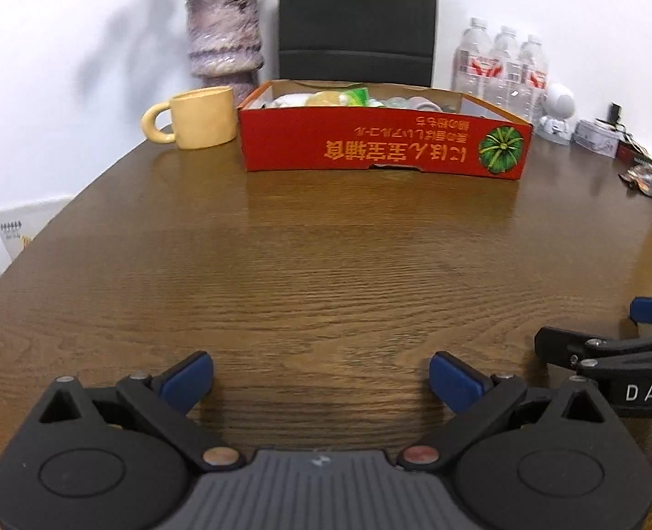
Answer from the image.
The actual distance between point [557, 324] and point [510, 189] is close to 20.8 cm.
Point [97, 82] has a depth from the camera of 54.4 cm.
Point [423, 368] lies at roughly 15.3 cm from the camera.
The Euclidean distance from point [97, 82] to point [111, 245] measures 58.5 cm.
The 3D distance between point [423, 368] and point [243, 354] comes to 8.7 cm.
